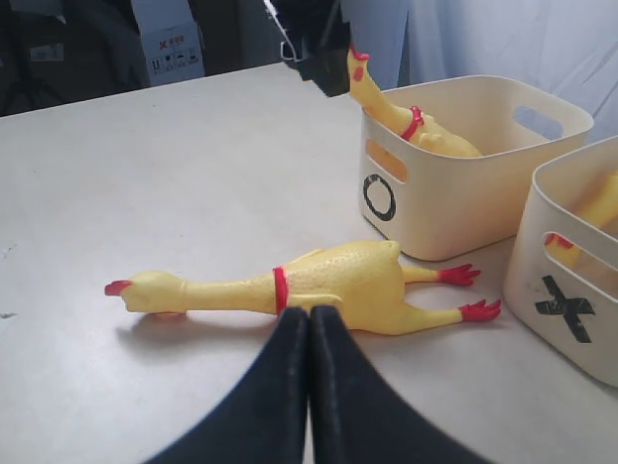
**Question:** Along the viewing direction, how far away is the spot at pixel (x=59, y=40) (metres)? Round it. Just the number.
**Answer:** 1.80

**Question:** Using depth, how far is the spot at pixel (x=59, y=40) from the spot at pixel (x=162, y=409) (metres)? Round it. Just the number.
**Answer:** 1.82

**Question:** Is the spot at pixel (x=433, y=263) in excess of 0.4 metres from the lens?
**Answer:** Yes

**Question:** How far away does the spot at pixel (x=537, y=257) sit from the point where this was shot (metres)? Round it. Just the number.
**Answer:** 0.44

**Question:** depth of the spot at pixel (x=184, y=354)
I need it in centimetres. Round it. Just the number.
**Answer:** 45

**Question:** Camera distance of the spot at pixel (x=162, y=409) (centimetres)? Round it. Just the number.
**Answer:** 41

